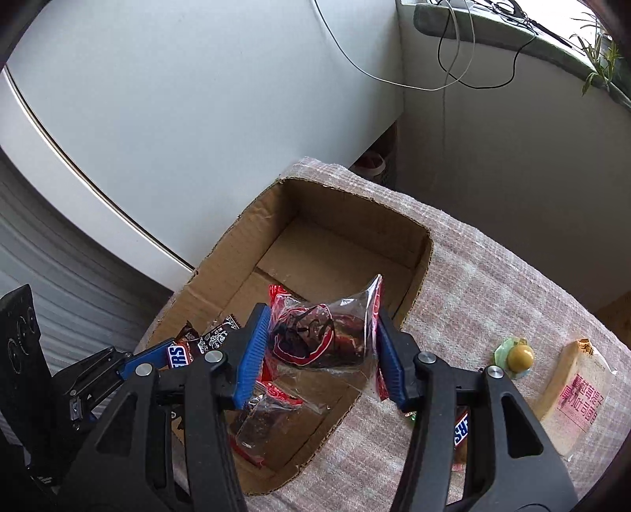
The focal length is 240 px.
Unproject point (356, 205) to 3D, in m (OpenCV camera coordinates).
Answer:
(0.035, -0.040, 0.214)

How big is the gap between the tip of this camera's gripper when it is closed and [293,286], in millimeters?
115

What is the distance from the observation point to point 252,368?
0.263 ft

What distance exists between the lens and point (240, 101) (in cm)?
23.7

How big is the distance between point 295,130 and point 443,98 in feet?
1.25

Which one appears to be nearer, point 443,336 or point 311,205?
point 443,336

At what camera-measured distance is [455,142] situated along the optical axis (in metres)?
0.49

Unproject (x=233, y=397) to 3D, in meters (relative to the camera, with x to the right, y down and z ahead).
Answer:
(-0.026, 0.046, 0.063)

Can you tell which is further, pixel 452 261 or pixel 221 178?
pixel 221 178

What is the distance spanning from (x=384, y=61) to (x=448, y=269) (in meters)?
0.45

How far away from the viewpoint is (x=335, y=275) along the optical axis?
0.781ft

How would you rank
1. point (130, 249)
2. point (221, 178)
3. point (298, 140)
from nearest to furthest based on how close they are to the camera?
1. point (130, 249)
2. point (221, 178)
3. point (298, 140)

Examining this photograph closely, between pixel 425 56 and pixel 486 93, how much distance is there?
15.5 centimetres

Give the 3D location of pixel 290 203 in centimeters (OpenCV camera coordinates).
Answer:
(-3.0, -5.2, 26.7)

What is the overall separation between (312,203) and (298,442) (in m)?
0.24

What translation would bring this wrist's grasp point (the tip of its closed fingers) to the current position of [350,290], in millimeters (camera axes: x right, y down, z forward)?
(31, 2, 98)

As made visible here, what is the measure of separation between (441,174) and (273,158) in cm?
51.1

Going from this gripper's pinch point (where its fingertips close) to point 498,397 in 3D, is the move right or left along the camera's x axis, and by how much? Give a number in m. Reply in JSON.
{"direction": "right", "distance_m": 0.056}

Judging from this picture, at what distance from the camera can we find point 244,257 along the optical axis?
24.8 centimetres

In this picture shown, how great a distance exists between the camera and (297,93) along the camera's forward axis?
0.29 m

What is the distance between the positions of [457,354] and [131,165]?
0.36 metres

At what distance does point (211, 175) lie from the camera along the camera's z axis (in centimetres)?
26.4

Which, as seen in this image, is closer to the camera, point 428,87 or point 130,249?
point 130,249

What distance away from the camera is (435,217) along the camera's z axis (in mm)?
247

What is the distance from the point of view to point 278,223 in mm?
270

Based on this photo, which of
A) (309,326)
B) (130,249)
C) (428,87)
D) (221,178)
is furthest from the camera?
(428,87)

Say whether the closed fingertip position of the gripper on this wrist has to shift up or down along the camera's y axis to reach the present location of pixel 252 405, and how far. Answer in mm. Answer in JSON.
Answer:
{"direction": "down", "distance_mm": 92}
